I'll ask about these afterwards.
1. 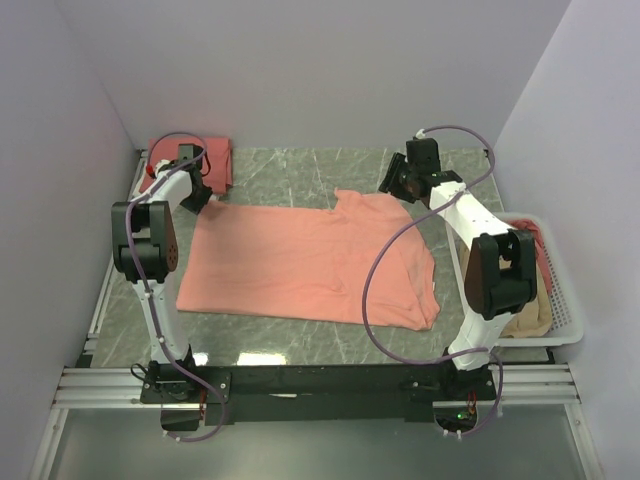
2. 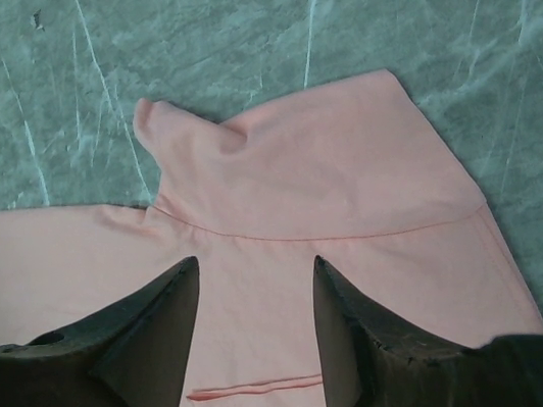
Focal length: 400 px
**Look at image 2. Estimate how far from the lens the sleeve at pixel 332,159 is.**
10.2 inches.

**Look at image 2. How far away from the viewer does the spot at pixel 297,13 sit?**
10.2 inches.

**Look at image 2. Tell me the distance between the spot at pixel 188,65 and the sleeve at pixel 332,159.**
5.0 inches.

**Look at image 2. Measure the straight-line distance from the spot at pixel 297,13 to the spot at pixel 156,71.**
4.5 inches.

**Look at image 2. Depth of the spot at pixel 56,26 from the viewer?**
13.2 inches.

